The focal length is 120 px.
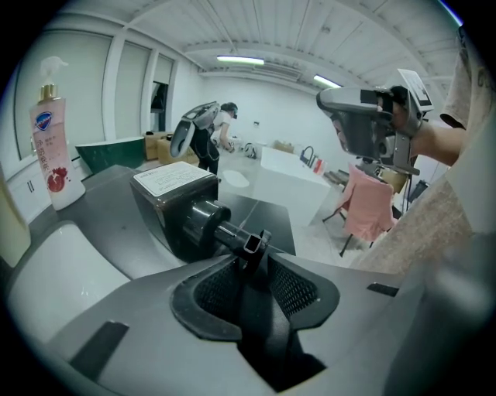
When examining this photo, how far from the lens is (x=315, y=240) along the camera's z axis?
1185 mm

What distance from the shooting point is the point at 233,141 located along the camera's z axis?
3614 millimetres

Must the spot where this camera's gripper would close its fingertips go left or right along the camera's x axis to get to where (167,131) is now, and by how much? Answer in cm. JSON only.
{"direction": "left", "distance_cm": 249.8}

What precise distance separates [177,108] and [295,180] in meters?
3.826

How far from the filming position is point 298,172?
1.201 metres

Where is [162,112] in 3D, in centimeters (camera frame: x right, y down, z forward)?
(-256.4, -242.9, 243.5)

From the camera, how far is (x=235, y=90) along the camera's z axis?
3158mm

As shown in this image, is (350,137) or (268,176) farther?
(268,176)

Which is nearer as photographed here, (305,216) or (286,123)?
(305,216)

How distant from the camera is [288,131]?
3648mm

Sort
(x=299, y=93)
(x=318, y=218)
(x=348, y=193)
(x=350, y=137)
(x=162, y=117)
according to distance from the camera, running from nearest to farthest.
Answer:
(x=350, y=137) → (x=348, y=193) → (x=318, y=218) → (x=162, y=117) → (x=299, y=93)

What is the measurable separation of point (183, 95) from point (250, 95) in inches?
83.45

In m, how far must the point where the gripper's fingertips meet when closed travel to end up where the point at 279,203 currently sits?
1.188

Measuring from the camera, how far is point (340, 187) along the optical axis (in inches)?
125.36

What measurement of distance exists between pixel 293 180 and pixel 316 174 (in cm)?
48.4

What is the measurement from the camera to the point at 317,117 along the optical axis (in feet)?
10.612

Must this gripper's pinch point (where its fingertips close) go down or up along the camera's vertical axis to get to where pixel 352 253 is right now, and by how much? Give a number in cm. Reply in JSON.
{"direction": "down", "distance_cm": 64.1}

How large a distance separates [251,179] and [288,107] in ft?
10.166

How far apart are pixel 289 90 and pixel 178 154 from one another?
405.6 centimetres

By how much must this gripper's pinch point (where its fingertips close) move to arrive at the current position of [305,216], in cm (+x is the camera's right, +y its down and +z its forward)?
(61.8, 17.1, 117.8)

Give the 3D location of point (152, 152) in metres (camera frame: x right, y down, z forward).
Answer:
(-2.018, -0.900, 1.875)

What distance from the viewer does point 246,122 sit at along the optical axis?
3688mm

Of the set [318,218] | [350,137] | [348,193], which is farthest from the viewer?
[318,218]

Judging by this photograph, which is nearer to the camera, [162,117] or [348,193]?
[348,193]

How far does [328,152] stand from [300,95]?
7.285 feet

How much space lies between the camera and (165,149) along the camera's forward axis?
5.784ft

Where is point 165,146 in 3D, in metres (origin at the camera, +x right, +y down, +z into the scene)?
(-1.551, -0.909, 1.733)
